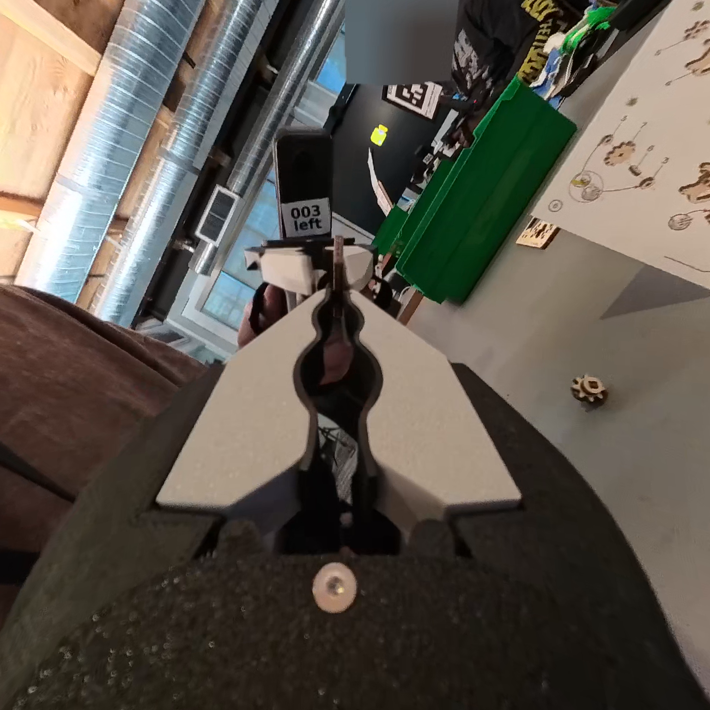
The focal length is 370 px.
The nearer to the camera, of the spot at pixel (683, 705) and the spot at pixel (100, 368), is the spot at pixel (683, 705).
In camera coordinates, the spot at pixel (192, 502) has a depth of 0.065 m.
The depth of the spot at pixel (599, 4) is 0.674 m.
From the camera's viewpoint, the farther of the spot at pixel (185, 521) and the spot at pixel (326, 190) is the spot at pixel (326, 190).
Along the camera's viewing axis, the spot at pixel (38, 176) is 2.774 m out.
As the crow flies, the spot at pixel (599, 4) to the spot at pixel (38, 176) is 3.730 m.
